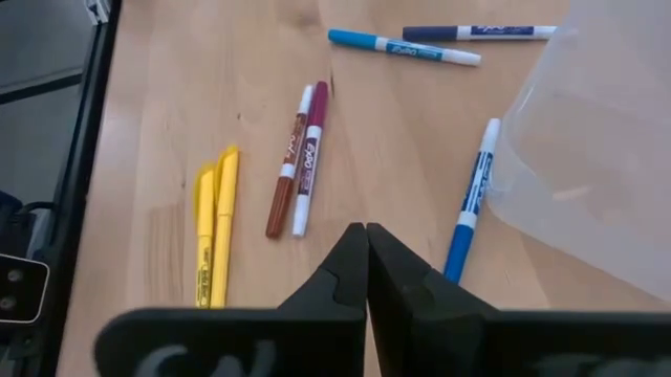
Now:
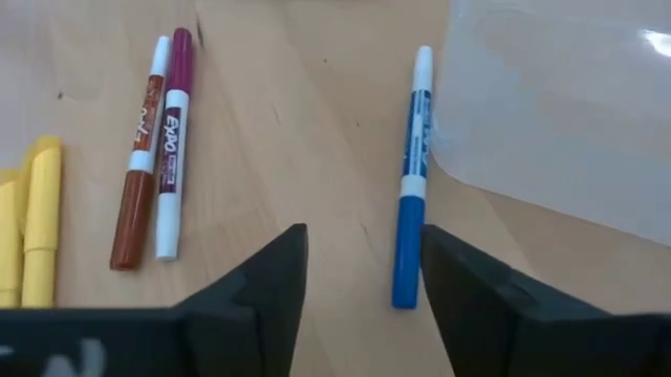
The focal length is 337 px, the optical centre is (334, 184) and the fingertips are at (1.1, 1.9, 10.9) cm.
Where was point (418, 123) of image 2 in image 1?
[479, 175]
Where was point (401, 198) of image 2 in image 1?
[456, 225]
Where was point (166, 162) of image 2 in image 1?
[304, 174]
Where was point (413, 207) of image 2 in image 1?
[464, 233]
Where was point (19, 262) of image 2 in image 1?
[213, 220]
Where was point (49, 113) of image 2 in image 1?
[231, 128]
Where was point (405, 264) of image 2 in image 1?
[450, 273]
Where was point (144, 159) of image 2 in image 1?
[290, 170]
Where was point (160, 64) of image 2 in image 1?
[305, 106]
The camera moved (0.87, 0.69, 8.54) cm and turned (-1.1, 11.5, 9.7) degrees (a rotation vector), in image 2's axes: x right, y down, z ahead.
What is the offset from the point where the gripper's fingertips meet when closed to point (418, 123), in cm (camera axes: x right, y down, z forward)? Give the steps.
In image 1: (479, 175)
Lens distortion: small
With the camera's turn undone = (479, 175) rotated by (1.1, -11.5, -9.7) degrees = (401, 152)
Shift in y = 152 − 123 = 29 px
Pixels from centre = 152 − 184 = -32 px
Depth = (focal length × move down − pixels from centre × move ahead) ÷ shift = (337 × 0.69 − (-32) × 8.54) ÷ 29 = (232.53 − (-273.28)) ÷ 29 = 505.81 ÷ 29 = 17.4 cm
Right of the camera = (x − centre x) × depth ÷ focal length = (418 − 334) × 17.4 ÷ 337 = 4.3 cm
Down from the camera = (y − centre y) × depth ÷ focal length = (123 − 184) × 17.4 ÷ 337 = -3.1 cm
Offset = (right, down, depth) − fingertips = (4.3, -3.1, 17.4) − (1.1, 1.9, 10.9) = (3.2, -5.0, 6.5) cm
Between the fingers? no
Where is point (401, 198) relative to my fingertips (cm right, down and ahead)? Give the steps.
In image 1: (456, 225)
Lens distortion: small, but the parallax is too slight for a reliable depth
Estimated depth ≈ 15.8 cm
Right of the camera = (x − centre x) × depth ÷ focal length = (401 − 334) × 15.8 ÷ 337 = 3.1 cm
Down from the camera = (y − centre y) × depth ÷ focal length = (198 − 184) × 15.8 ÷ 337 = 0.7 cm
Offset = (right, down, depth) − fingertips = (3.1, 0.7, 15.8) − (1.1, 1.9, 10.9) = (2.0, -1.2, 4.9) cm
Between the fingers? no
